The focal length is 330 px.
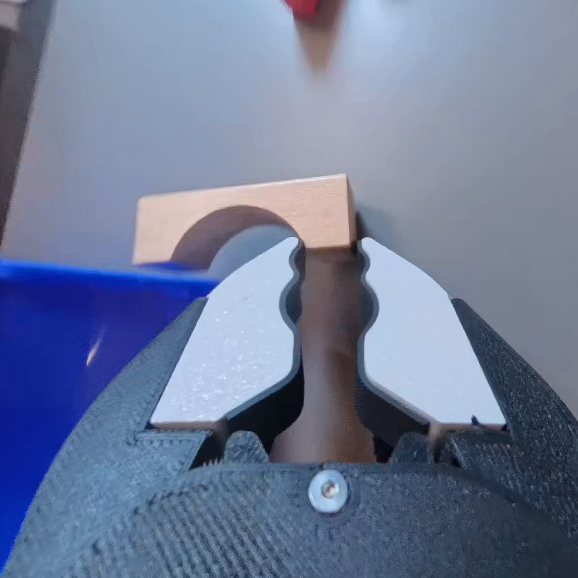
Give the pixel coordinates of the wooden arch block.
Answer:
[252, 212]

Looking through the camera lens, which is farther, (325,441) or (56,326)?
(56,326)

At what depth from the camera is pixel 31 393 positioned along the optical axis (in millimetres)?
295

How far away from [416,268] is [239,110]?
14.0 cm

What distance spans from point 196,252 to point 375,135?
0.323 ft

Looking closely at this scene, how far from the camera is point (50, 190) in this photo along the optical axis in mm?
274

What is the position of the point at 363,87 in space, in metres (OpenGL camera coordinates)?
(0.036, 0.095, -0.145)

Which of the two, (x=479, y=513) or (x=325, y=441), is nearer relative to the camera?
(x=479, y=513)

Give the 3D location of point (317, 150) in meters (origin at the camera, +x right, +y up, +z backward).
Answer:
(0.016, 0.070, -0.160)

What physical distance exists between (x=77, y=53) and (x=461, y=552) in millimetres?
337

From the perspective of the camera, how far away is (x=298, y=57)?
0.161m

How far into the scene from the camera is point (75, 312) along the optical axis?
0.263 metres

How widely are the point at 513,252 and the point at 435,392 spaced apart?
0.088 metres

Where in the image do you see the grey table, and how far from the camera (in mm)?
(533, 148), 113 mm

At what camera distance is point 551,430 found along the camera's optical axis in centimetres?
5.8

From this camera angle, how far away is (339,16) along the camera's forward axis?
148mm

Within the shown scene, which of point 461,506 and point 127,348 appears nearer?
point 461,506

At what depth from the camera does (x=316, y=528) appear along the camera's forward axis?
4.8cm

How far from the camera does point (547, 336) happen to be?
11.7 centimetres
